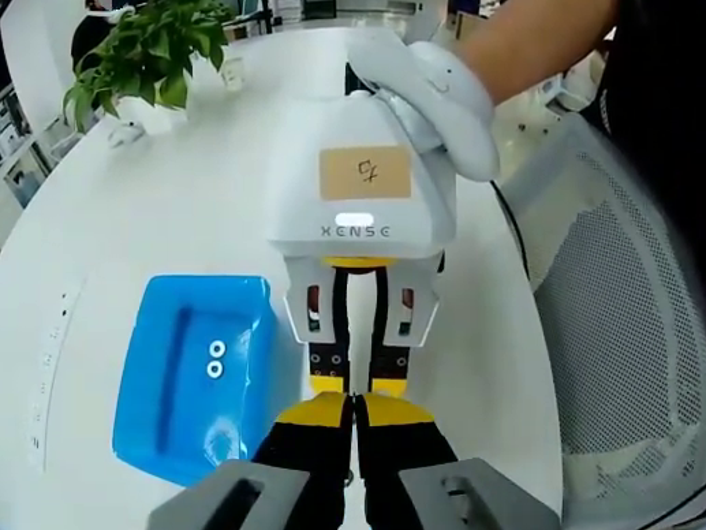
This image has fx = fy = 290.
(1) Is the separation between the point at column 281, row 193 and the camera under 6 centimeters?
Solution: no
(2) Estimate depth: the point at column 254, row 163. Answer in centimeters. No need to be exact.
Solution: around 40 centimeters
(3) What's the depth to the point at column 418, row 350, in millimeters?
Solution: around 238 millimeters
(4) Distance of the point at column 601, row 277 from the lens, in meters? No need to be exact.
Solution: around 0.22 meters
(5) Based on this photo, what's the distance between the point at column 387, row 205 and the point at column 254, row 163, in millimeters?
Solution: around 377 millimeters
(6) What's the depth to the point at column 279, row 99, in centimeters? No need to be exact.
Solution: around 54 centimeters
